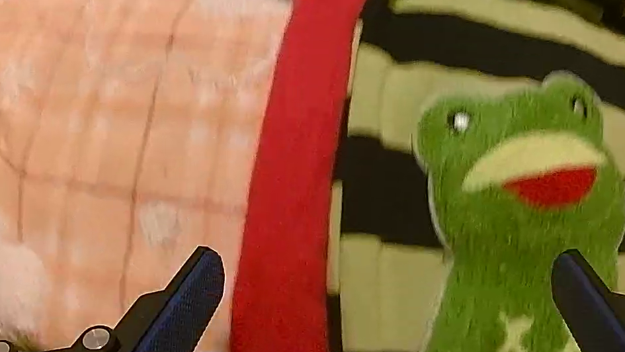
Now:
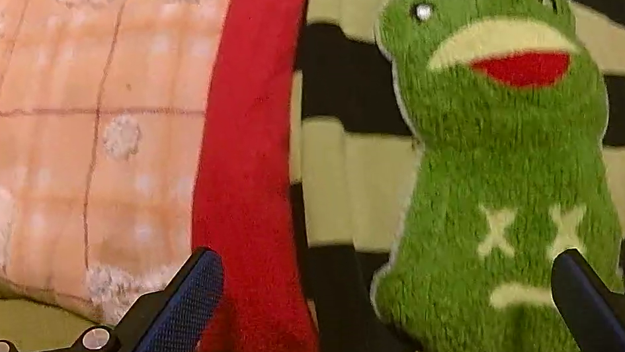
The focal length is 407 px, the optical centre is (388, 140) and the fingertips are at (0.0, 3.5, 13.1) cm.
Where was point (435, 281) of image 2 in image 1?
out of view
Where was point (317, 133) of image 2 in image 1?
[355, 246]
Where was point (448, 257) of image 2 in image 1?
out of view
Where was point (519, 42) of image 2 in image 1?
[550, 160]
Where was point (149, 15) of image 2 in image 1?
[186, 97]
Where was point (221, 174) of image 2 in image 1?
[261, 275]
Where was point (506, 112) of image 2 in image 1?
[533, 230]
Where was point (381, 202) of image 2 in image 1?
[410, 310]
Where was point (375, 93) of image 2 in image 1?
[410, 203]
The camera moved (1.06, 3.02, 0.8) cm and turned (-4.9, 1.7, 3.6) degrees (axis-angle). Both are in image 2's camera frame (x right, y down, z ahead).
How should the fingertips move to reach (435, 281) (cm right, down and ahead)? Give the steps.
Match in image 1: out of view, so can't triangulate
Estimated depth ≈ 13.4 cm
Right of the camera ≈ 1.6 cm
Down from the camera ≈ 4.9 cm
From the fingertips = (right, down, depth) − fingertips = (1.6, 4.9, 13.4) − (0.0, 3.5, 13.1) = (1.6, 1.4, 0.3) cm
Would closing now pinch that exact spot? maybe
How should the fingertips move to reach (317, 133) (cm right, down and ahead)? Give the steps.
Match in image 1: (355, 246)
Lens distortion: small
Corrected for the turn = (355, 246) rotated by (4.9, -1.7, -3.6) degrees = (349, 212)
Disparity in y = 212 − 133 = 79 px
Pixels from centre = 212 − 140 = 72 px
Depth = (focal length × move down − pixels from centre × move ahead) / disparity = (407 × 3.02 − 72 × 0.8) / 79 = (1229.14 − 57.6) / 79 = 1171.54 / 79 = 14.8 cm
Right of the camera = (x − centre x) × depth / focal length = (317 − 388) × 14.8 / 407 = -2.6 cm
Down from the camera = (y − centre y) × depth / focal length = (133 − 140) × 14.8 / 407 = -0.3 cm
From the fingertips = (right, down, depth) − fingertips = (-2.6, -0.3, 14.8) − (0.0, 3.5, 13.1) = (-2.6, -3.8, 1.7) cm
Would closing now pinch that exact spot? no
